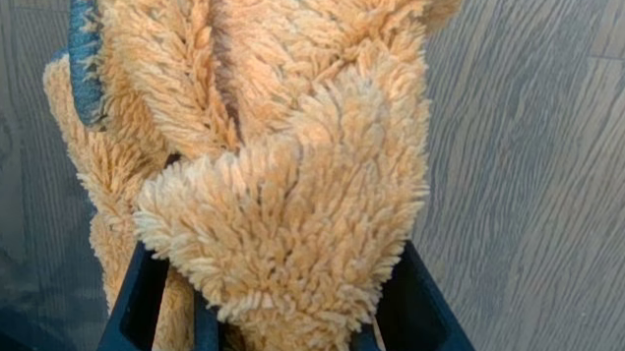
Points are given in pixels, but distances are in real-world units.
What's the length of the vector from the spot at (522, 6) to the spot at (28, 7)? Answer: 29.2 centimeters
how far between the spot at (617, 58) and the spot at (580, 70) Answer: 2.1 centimeters
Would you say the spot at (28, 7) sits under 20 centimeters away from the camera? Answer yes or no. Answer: no
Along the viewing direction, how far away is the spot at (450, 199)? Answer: 42.9 centimeters
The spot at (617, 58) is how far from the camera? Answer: 39.7 centimeters
